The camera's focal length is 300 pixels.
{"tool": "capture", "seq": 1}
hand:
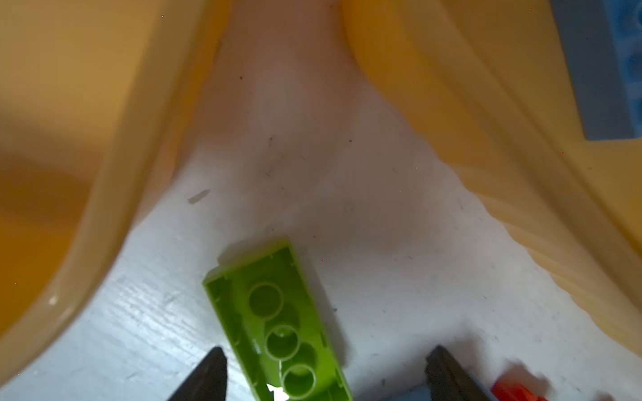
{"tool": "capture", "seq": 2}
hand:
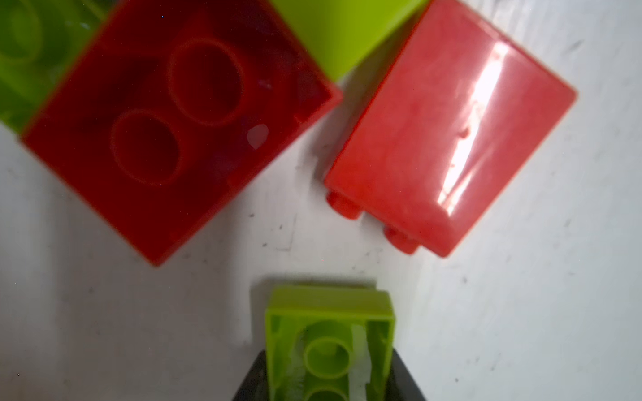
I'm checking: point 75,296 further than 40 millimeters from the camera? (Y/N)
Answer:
Y
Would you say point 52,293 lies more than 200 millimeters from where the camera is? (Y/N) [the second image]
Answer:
N
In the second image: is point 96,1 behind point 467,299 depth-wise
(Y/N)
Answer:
N
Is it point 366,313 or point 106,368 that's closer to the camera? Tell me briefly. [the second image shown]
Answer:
Point 366,313 is in front.
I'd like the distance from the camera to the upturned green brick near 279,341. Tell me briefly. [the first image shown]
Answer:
It's about 115 millimeters away.
